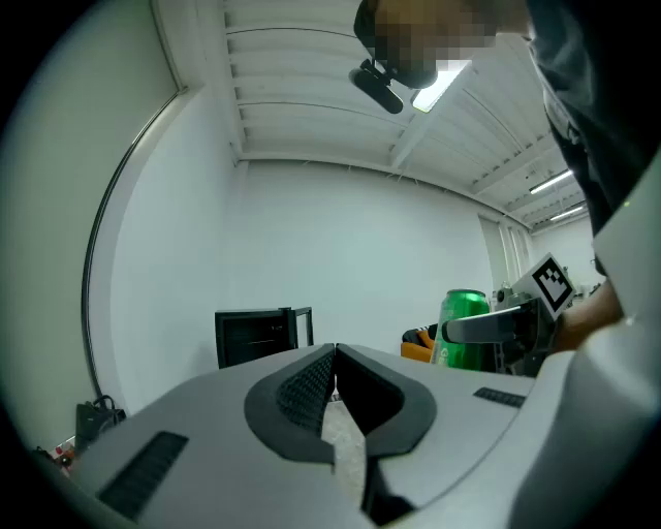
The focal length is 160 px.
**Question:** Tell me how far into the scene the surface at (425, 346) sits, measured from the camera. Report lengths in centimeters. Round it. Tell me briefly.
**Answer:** The z-distance from the camera to the surface at (425, 346) is 138 cm.

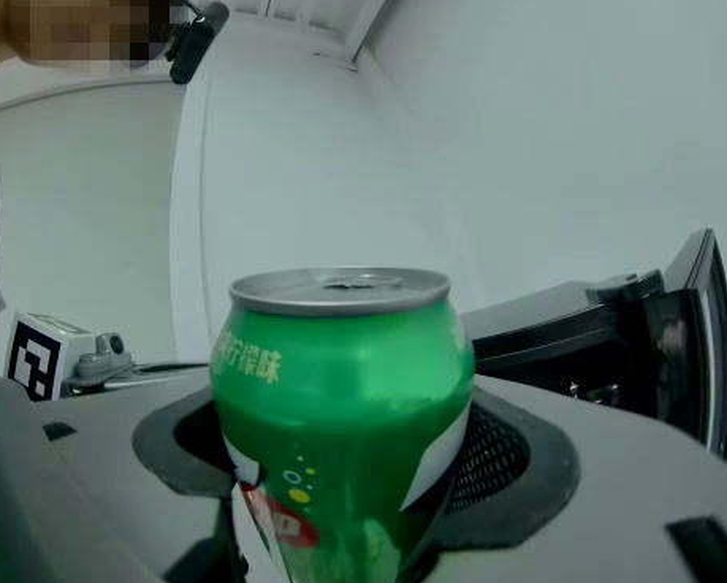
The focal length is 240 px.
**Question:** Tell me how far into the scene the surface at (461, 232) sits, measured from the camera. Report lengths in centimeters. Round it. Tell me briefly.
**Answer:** The z-distance from the camera to the surface at (461, 232) is 97 cm.

